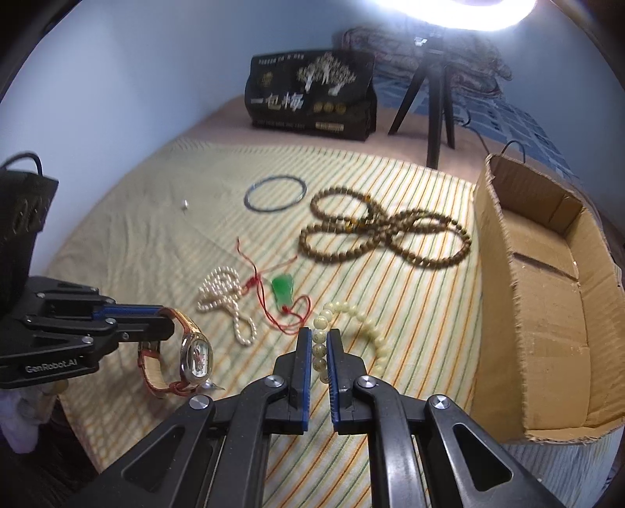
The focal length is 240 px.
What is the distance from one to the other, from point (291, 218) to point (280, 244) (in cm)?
3.4

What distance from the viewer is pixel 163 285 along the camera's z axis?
0.202 metres

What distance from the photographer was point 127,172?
38.6 centimetres

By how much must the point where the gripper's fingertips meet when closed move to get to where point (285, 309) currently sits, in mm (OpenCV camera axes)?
(-22, -8, 47)

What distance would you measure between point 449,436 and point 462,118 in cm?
71.4

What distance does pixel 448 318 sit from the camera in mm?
158

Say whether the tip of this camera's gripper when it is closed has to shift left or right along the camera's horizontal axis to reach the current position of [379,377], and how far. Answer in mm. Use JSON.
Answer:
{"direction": "right", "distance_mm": 41}

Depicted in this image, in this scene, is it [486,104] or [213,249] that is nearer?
[213,249]

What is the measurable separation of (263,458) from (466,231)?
0.765 ft

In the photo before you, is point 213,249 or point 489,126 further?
point 489,126

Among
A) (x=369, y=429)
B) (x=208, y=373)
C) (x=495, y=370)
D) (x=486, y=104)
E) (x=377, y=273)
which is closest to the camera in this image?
(x=369, y=429)

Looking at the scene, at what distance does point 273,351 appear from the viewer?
0.159m

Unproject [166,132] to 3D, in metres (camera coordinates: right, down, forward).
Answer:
(-0.363, -0.342, 0.436)

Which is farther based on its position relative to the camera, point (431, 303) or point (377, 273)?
point (377, 273)

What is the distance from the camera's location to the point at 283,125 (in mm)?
367

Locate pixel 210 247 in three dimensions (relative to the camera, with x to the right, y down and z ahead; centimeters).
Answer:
(-10.2, -2.4, 22.2)

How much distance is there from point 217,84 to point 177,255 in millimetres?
573

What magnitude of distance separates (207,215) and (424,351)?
0.252 meters

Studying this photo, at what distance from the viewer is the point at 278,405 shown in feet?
0.234

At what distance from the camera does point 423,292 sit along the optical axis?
0.173 meters

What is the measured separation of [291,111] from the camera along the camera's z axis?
0.336 meters

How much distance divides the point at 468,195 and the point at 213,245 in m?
0.294

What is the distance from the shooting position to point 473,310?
0.517 ft

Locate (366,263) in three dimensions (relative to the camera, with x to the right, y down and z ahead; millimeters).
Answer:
(42, -6, 193)

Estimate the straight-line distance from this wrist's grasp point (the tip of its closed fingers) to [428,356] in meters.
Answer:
0.082

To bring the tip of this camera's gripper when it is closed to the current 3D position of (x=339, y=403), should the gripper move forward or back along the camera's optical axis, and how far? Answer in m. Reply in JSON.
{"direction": "back", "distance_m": 0.056}

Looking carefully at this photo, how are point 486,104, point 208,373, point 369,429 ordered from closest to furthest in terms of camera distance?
point 369,429 → point 208,373 → point 486,104
